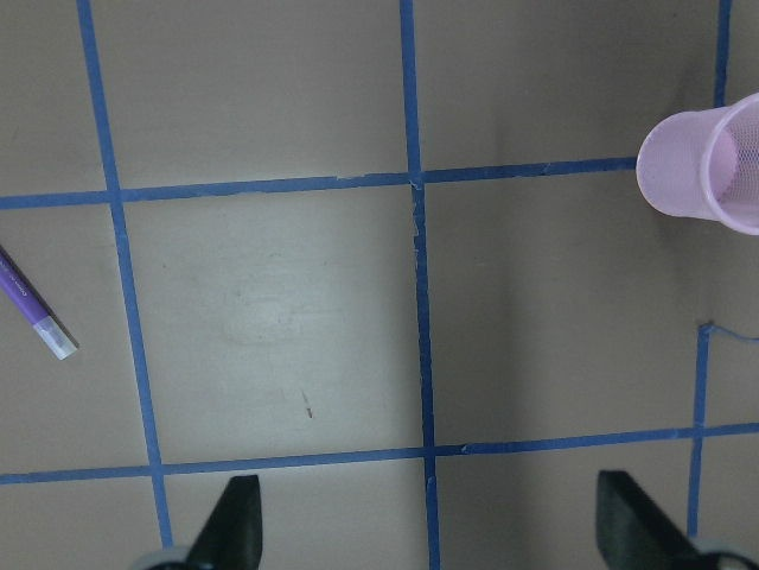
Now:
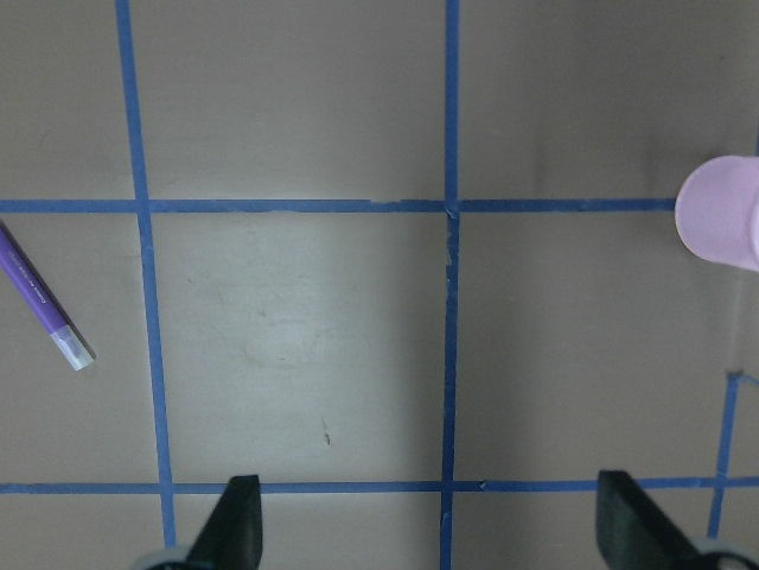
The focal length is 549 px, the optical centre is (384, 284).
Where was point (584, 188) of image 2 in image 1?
[543, 151]
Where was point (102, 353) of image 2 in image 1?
[85, 341]
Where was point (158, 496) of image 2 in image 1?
[149, 478]
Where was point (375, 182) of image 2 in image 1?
[338, 158]
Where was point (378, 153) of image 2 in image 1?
[340, 129]
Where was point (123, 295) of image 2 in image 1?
[102, 283]
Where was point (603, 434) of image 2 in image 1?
[579, 392]
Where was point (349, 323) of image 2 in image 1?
[323, 298]
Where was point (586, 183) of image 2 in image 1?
[545, 146]
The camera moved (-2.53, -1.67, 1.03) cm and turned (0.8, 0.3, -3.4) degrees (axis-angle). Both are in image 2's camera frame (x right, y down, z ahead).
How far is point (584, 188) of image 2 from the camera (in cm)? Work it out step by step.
Match in image 1: (543, 151)
Lens distortion: small
Without the rotation = (543, 151) rotated by (-0.8, -0.3, 3.4) degrees = (547, 169)
Parallax in x = 547 - 584 = -37 px
Pixels from centre = 547 - 384 = 163 px
Depth = (focal length * move right - pixels from centre * move ahead) / parallax = (549 * (-2.53) - 163 * 1.03) / (-37) = (-1388.97 - 167.89) / (-37) = -1556.86 / (-37) = 42.1 cm
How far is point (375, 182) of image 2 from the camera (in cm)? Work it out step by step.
Match in image 1: (338, 158)
Lens distortion: small
Without the rotation = (338, 158) rotated by (-0.8, -0.3, 3.4) degrees = (343, 163)
Parallax in x = 343 - 375 = -32 px
Pixels from centre = 343 - 384 = -41 px
Depth = (focal length * move right - pixels from centre * move ahead) / parallax = (549 * (-2.53) - (-41) * 1.03) / (-32) = (-1388.97 - (-42.23)) / (-32) = -1346.74 / (-32) = 42.1 cm
